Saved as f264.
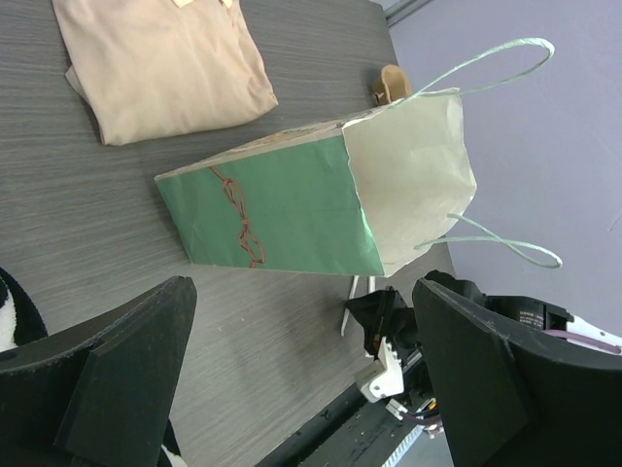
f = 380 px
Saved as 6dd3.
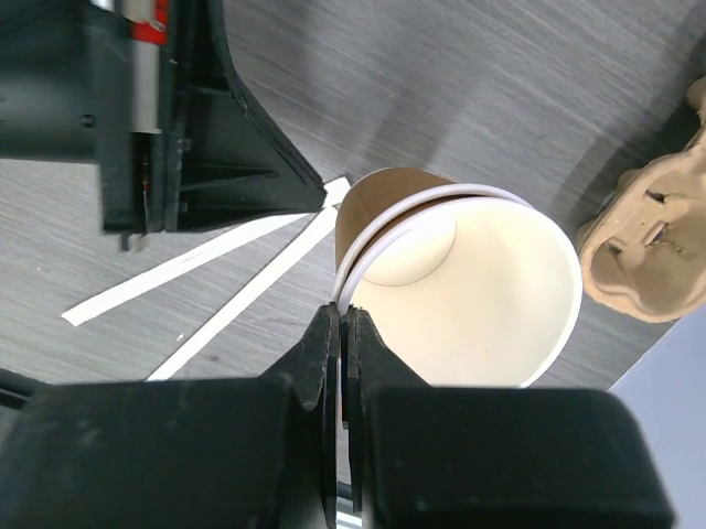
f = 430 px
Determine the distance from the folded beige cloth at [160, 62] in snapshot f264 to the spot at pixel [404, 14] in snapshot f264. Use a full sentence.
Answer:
The real-world distance between the folded beige cloth at [160, 62] in snapshot f264 and the spot at pixel [404, 14] in snapshot f264 is approximately 68.9 centimeters.
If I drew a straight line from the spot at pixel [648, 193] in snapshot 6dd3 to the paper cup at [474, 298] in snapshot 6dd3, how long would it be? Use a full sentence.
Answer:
Between the spot at pixel [648, 193] in snapshot 6dd3 and the paper cup at [474, 298] in snapshot 6dd3, the distance is 18.8 centimeters.
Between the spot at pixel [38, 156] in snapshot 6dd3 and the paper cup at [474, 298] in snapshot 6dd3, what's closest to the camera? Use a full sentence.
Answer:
Of the spot at pixel [38, 156] in snapshot 6dd3 and the paper cup at [474, 298] in snapshot 6dd3, the shallower in depth is the spot at pixel [38, 156] in snapshot 6dd3.
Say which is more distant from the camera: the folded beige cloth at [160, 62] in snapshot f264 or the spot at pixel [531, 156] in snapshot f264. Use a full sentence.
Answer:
As for the folded beige cloth at [160, 62] in snapshot f264 and the spot at pixel [531, 156] in snapshot f264, the farther away is the spot at pixel [531, 156] in snapshot f264.
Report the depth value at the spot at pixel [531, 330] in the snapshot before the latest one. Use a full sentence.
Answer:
The z-distance from the camera to the spot at pixel [531, 330] in the snapshot before the latest one is 9.1 centimeters.
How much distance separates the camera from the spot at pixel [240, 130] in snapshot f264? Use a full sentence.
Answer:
The spot at pixel [240, 130] in snapshot f264 has a depth from the camera of 53.6 centimeters.
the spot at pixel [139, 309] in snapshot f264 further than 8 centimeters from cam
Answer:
yes
